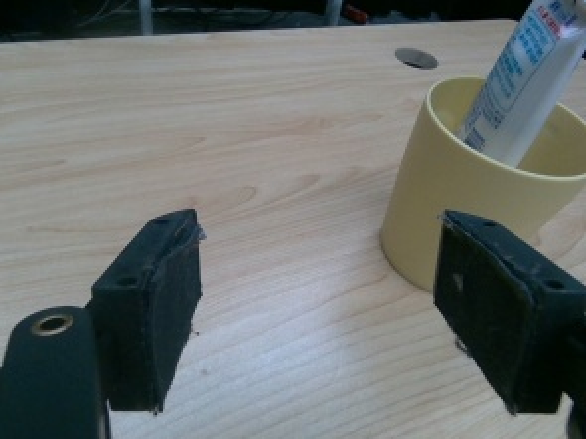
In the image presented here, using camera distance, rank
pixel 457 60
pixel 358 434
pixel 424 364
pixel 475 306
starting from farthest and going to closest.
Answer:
pixel 457 60 > pixel 424 364 > pixel 358 434 > pixel 475 306

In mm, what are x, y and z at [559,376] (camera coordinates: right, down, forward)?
(44, 26, 72)

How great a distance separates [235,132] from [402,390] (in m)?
0.220

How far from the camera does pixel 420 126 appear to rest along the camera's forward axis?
21.8 cm

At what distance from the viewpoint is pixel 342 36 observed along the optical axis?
1.619ft

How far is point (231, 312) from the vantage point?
229 millimetres

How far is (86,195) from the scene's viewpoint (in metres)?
0.267

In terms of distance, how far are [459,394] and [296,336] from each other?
8.7 centimetres

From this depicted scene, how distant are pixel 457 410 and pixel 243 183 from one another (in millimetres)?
186

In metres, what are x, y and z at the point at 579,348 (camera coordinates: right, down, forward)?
(0.044, 0.020, 0.068)

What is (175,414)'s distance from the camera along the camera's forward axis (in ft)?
0.624

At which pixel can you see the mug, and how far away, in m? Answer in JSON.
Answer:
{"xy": [483, 183], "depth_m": 0.193}

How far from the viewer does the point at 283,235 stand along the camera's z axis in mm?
272

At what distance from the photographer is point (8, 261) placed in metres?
0.226

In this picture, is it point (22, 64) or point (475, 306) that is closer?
point (475, 306)

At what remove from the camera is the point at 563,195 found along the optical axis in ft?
0.632

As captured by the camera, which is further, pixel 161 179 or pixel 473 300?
pixel 161 179

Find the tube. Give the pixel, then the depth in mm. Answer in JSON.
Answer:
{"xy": [527, 62], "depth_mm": 184}

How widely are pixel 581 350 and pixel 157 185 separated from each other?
25.7 cm
